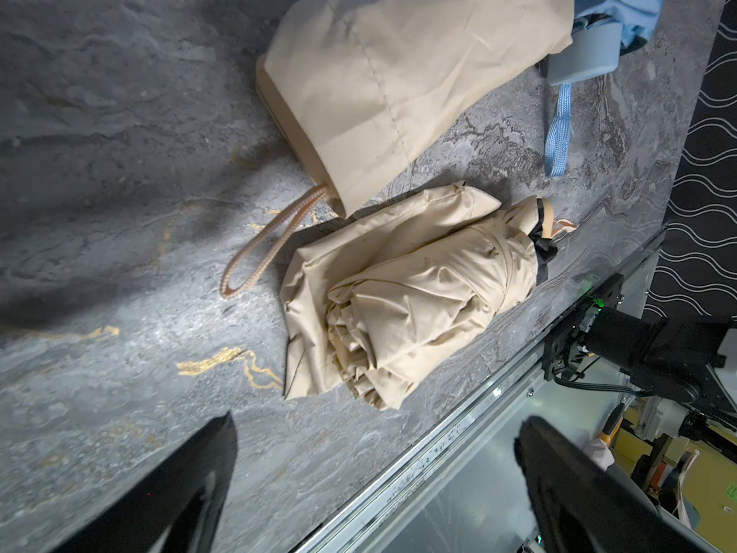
**Question:** What's nearer the camera in this picture, the surface at (x=318, y=462) or the surface at (x=359, y=101)?
**Answer:** The surface at (x=359, y=101).

**Question:** hey which is further back, the surface at (x=493, y=513) or the surface at (x=630, y=295)
**Answer:** The surface at (x=630, y=295).

**Question:** What's the camera's distance to the surface at (x=220, y=297)? (in centimetres)
**Answer:** 14.4 cm.

**Question:** the depth at the surface at (x=379, y=308)? (in centimetres)
**Answer:** 14.3 cm.

**Question:** Can you tell how far the surface at (x=730, y=165) is from the camera? (in centimetres)
**Answer:** 45.4 cm.

**Question:** How far does the surface at (x=630, y=295) sit from the surface at (x=318, y=462)? (in centimetres)
**Answer:** 60.6 cm.

